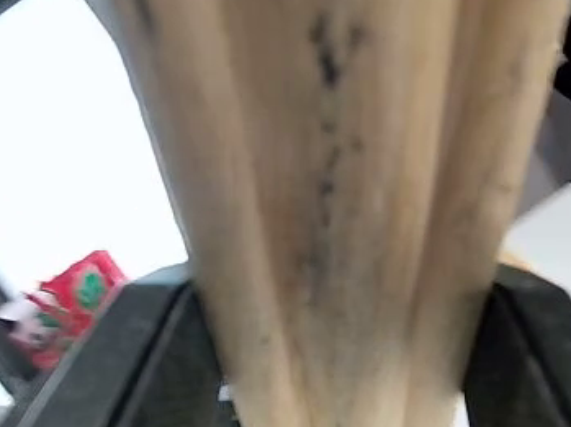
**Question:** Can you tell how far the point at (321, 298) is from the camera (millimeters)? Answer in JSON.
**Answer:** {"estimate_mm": 69}

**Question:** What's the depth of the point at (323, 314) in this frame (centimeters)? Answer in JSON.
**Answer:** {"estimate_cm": 7.0}

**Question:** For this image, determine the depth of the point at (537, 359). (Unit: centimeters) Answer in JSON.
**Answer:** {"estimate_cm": 5.8}

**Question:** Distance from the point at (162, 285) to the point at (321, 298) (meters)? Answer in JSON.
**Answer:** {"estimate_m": 0.023}

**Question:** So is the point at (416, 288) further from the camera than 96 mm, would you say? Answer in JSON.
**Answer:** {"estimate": false}

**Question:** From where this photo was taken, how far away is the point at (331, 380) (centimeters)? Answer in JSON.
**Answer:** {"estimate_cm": 7.8}

